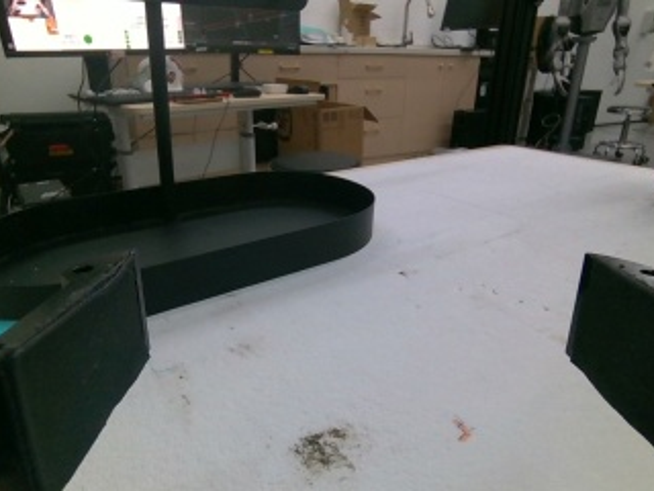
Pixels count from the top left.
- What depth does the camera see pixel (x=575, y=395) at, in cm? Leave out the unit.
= 20
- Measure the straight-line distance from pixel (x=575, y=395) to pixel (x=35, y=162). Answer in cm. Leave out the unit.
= 281
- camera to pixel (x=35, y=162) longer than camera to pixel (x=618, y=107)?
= no
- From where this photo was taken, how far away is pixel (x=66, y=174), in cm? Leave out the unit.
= 247
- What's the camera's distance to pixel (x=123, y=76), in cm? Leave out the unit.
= 183
